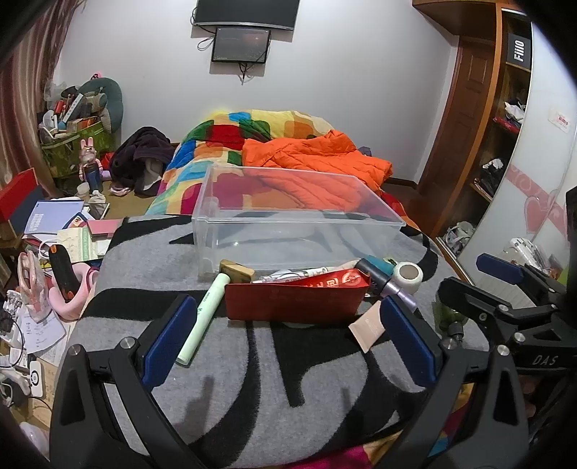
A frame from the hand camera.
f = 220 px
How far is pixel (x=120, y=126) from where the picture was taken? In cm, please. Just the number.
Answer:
128.6
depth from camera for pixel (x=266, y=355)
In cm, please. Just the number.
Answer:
17.1
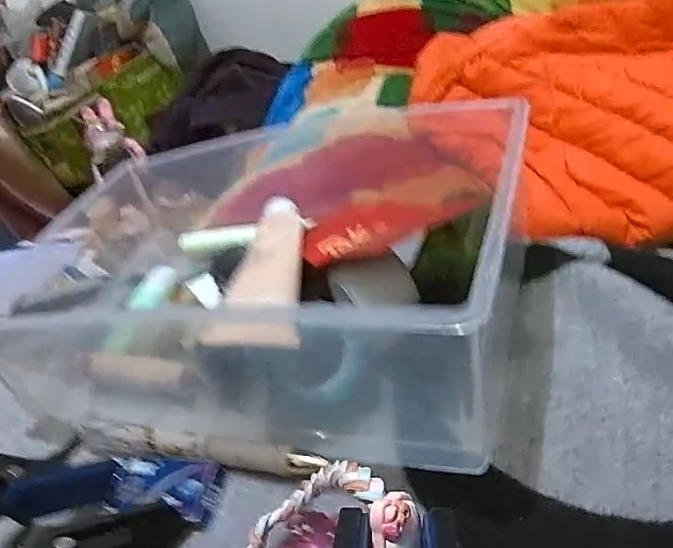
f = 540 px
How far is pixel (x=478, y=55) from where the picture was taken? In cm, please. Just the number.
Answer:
53.8
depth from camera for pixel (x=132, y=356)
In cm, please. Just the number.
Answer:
19.1
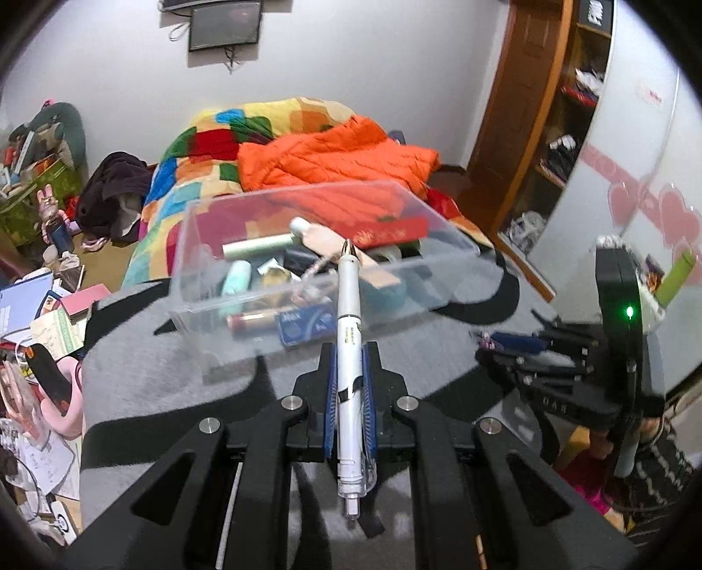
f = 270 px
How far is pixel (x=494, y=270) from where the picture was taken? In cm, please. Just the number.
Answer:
33.7
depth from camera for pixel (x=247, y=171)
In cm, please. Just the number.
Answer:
58.4
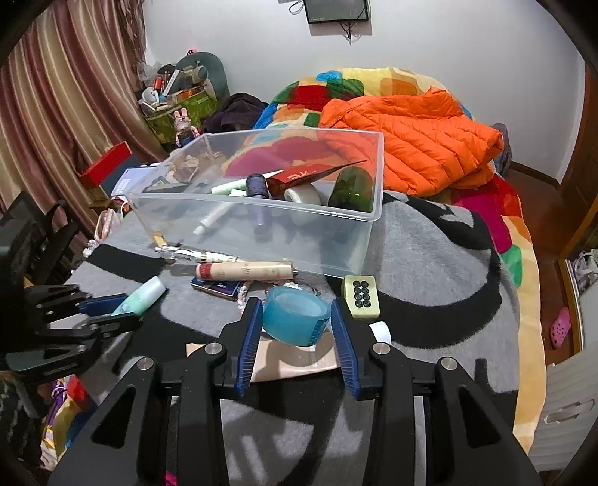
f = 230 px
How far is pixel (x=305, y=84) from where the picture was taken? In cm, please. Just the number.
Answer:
70.7
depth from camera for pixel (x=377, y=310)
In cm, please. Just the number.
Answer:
15.1
